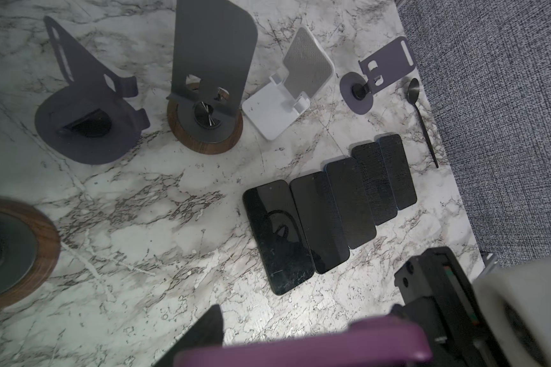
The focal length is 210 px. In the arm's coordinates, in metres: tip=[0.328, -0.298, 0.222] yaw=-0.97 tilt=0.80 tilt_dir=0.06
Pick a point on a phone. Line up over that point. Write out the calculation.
Phone: pixel (301, 350)
Going straight down, the gripper lands at: (225, 268)
Offset right in the image ≈ -0.022 m (measured in the arm's xy plane; from this camera angle, the point appears right of the landing spot)
Offset up in the image ≈ 0.007 m (measured in the arm's xy plane; from this camera angle, the point appears below the landing spot)
Image right, in the arm's axes = (cos(yaw), sin(yaw)) = (cos(-0.97), sin(-0.97)) = (0.565, -0.825)
Image up, in the arm's axes = (-sin(yaw), cos(yaw)) = (0.825, 0.565)
Move = offset right * image right + offset up * image up = -0.022 * (0.565, -0.825) + 0.007 * (0.825, 0.565) = (-0.007, 0.022) m
Target = tip + move = (0.328, -0.298) + (-0.007, 0.022) = (0.321, -0.276) m
Distance to move = sqrt((-0.007)^2 + 0.022^2) = 0.023 m
Lined up to begin with (within 0.02 m)? 0.023 >= 0.02, so no
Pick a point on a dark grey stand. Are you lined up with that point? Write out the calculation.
Dark grey stand: pixel (89, 132)
Going straight down, the gripper lands at: (225, 268)
Offset right in the image ≈ -0.152 m
Offset up in the image ≈ 0.142 m
Image right, in the arm's axes = (cos(yaw), sin(yaw)) = (cos(-0.97), sin(-0.97)) = (0.565, -0.825)
Image up, in the arm's axes = (-sin(yaw), cos(yaw)) = (0.825, 0.565)
Move = offset right * image right + offset up * image up = -0.152 * (0.565, -0.825) + 0.142 * (0.825, 0.565) = (0.031, 0.206) m
Target = tip + move = (0.328, -0.298) + (0.031, 0.206) = (0.359, -0.092) m
Distance to move = sqrt(0.031^2 + 0.206^2) = 0.208 m
Lined up (within 0.02 m)? 0.208 >= 0.02, so no
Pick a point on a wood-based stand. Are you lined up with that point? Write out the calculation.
Wood-based stand: pixel (205, 125)
Going straight down, the gripper lands at: (225, 268)
Offset right in the image ≈ -0.040 m
Offset up in the image ≈ 0.172 m
Image right, in the arm's axes = (cos(yaw), sin(yaw)) = (cos(-0.97), sin(-0.97)) = (0.565, -0.825)
Image up, in the arm's axes = (-sin(yaw), cos(yaw)) = (0.825, 0.565)
Move = offset right * image right + offset up * image up = -0.040 * (0.565, -0.825) + 0.172 * (0.825, 0.565) = (0.119, 0.130) m
Target = tip + move = (0.328, -0.298) + (0.119, 0.130) = (0.447, -0.168) m
Distance to move = sqrt(0.119^2 + 0.130^2) = 0.176 m
Lined up (within 0.02 m)? 0.176 >= 0.02, so no
